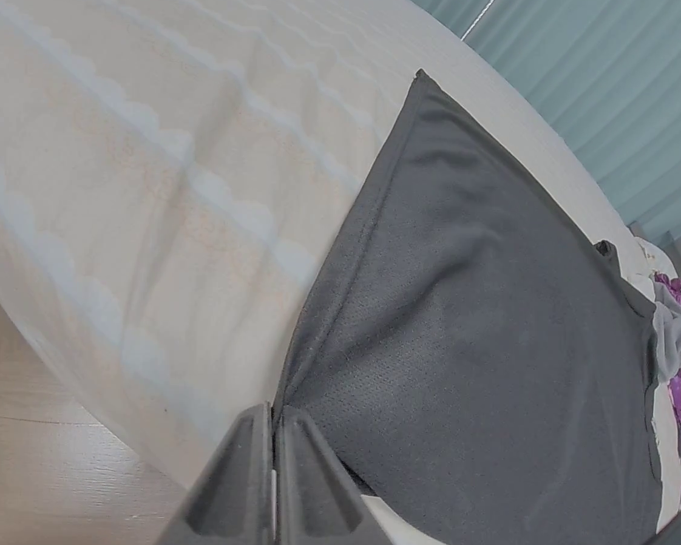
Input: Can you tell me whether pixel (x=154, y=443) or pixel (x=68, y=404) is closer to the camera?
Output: Pixel (x=154, y=443)
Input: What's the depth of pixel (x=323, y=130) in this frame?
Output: 20.1 centimetres
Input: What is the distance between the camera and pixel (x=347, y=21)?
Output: 37.9 centimetres
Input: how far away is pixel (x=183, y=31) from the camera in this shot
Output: 17.6 centimetres
